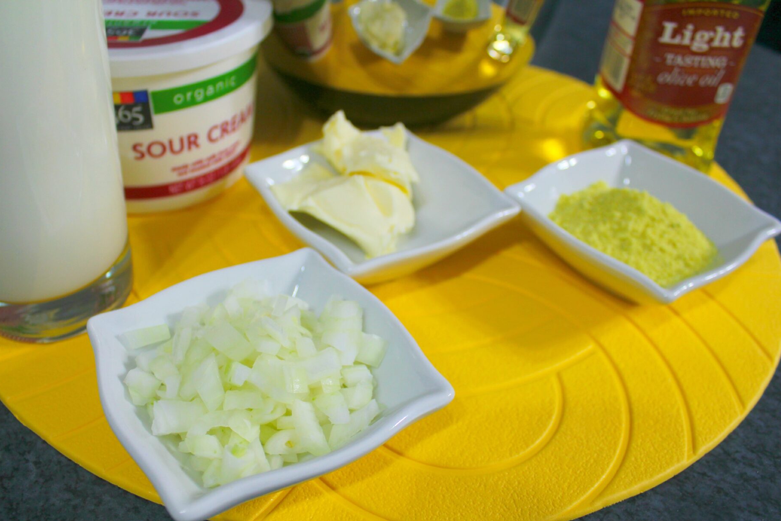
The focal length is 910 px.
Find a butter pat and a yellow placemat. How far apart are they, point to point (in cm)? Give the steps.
Butter pat: at (357, 186), depth ~ 42.9 cm
Yellow placemat: at (483, 331), depth ~ 41.4 cm
Offset across the image ~ 8.9 cm
Depth offset = 42.9 - 41.4 = 1.5 cm
Total distance = sqrt(offset across the image**2 + depth offset**2) = sqrt(8.9**2 + 1.5**2) = 9.0 cm
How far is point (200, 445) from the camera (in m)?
0.314
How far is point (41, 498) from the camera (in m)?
0.335
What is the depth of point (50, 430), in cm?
35.3
